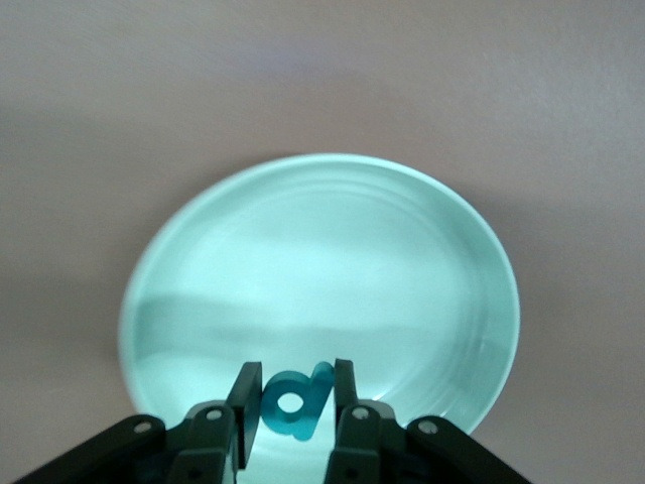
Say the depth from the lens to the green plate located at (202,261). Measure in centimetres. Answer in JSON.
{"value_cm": 19.3}
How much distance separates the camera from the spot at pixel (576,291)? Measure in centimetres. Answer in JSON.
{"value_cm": 22.9}
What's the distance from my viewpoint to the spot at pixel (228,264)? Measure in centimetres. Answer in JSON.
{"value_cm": 19.7}
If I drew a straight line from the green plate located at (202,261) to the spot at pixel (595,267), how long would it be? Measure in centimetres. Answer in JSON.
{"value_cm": 22.1}
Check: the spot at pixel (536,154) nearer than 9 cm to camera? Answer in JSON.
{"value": false}
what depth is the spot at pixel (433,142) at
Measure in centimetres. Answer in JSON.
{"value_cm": 19.5}
